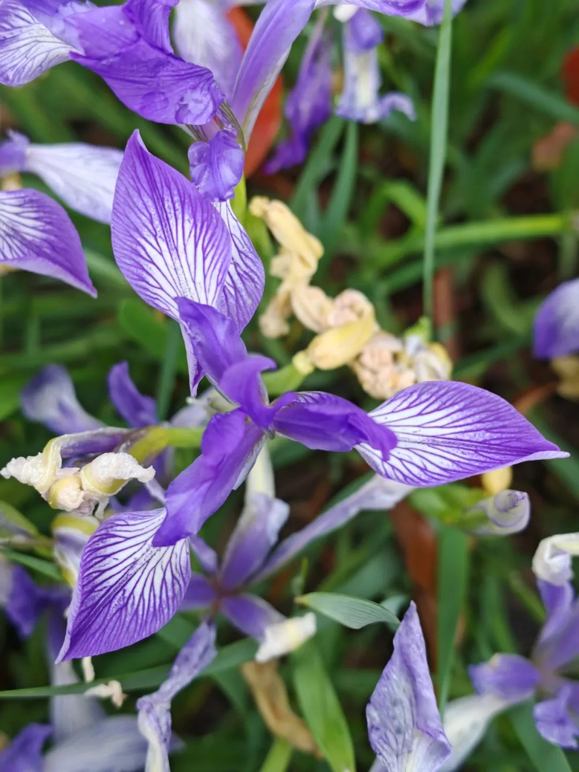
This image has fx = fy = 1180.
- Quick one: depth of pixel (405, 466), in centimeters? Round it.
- About 20 centimeters.
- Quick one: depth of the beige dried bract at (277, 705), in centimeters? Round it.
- About 25 centimeters.
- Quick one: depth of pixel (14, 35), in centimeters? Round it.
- About 21 centimeters.
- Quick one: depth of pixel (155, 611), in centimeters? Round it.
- About 20 centimeters.
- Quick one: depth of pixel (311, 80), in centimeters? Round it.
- About 27 centimeters.
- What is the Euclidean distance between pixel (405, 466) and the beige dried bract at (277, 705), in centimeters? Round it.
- Around 8 centimeters, point to point.
